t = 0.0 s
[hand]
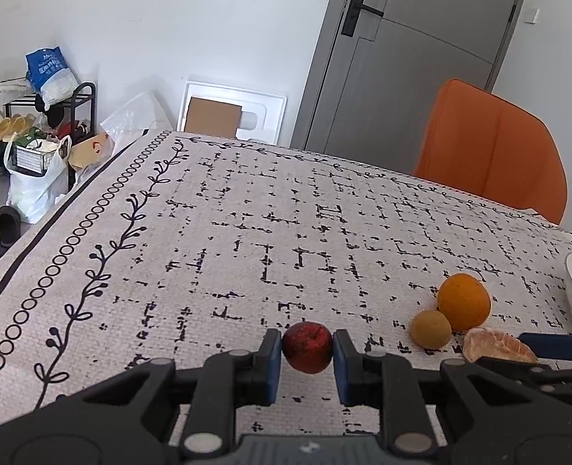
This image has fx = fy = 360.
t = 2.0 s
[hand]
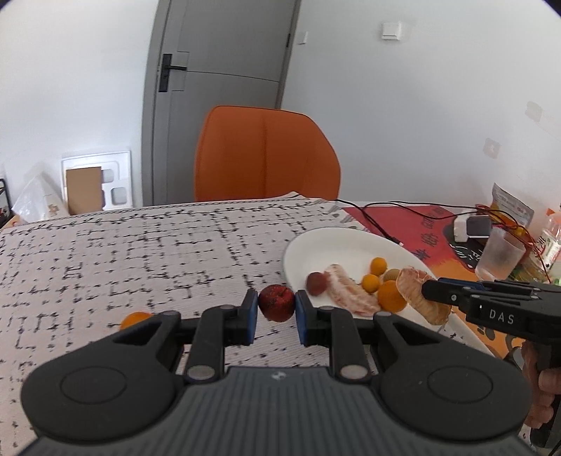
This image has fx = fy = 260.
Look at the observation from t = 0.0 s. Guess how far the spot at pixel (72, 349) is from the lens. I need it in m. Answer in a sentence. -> The spot at pixel (72, 349) sits about 0.156m away.
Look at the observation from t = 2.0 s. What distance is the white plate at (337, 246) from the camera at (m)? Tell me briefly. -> Around 0.352m.
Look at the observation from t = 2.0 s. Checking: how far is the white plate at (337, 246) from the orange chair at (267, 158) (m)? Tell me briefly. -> approx 0.491m
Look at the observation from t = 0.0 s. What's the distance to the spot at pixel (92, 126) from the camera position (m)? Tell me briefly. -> 1.540m from the camera.
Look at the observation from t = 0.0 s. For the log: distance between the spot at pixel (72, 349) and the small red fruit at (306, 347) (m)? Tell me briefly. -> Close to 0.124m.
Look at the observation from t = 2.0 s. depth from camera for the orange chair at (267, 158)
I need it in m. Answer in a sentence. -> It's about 0.763m away.
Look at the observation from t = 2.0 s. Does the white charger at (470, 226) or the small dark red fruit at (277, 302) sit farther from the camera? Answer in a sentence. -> The white charger is farther.
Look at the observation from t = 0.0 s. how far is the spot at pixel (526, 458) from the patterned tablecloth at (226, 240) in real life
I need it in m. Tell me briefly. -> 0.238m or so.
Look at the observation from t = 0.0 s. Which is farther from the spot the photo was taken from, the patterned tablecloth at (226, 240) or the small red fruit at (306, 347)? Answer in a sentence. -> The patterned tablecloth lies farther out.
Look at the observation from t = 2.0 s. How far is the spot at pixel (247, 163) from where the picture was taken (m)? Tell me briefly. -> Approximately 0.709m.
